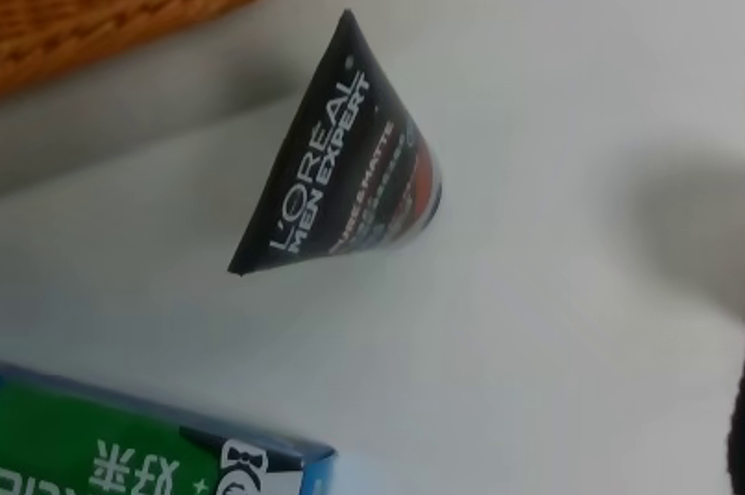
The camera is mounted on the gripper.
lens-to-tube at (342,154) distance	32.0cm
end effector lateral offset to the tube at (342,154)	right 1.8cm
